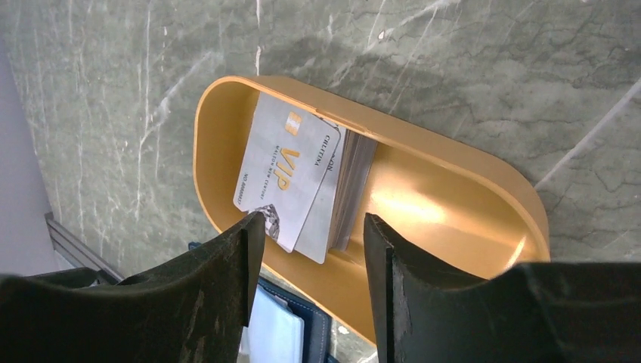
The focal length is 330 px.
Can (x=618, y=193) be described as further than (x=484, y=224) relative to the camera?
No

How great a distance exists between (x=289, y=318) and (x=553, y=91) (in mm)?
212

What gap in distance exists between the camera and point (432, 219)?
170mm

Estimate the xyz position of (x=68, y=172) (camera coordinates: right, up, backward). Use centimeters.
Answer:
(-37.1, 1.0, -46.6)

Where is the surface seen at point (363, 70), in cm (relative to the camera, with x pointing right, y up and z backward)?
(1.9, 5.7, -17.1)

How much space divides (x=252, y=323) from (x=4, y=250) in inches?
21.68

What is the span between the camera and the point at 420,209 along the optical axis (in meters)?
0.17

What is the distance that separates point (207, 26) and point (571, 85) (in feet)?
0.71

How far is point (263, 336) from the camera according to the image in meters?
0.27

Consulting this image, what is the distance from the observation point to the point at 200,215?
299 millimetres

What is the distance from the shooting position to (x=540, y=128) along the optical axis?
13.5 centimetres

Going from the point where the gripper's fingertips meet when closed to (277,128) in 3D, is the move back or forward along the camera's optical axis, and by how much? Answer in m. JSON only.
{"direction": "forward", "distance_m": 0.027}

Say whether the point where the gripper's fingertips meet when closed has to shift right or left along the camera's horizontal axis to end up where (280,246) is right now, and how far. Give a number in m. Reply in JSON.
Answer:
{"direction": "left", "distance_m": 0.023}

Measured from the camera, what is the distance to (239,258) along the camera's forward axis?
0.11 m

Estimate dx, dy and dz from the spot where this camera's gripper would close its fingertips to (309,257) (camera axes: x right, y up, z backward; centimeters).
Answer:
(-0.4, -2.6, -4.1)

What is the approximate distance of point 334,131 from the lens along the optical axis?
15.6 cm

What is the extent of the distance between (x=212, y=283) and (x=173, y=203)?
268 mm

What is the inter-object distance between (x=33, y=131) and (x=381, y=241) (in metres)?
0.62

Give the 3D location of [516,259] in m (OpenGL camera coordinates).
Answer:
(0.089, -0.037, -0.153)

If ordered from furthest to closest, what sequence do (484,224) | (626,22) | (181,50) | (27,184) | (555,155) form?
(27,184), (181,50), (484,224), (555,155), (626,22)

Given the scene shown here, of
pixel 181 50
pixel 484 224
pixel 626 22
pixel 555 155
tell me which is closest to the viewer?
pixel 626 22

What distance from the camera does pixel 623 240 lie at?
12.9cm

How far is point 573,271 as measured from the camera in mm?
34

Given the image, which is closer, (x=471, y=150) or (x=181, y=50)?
(x=471, y=150)

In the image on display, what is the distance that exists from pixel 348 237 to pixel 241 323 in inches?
3.99

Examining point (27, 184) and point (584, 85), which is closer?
point (584, 85)

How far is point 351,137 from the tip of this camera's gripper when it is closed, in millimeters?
44
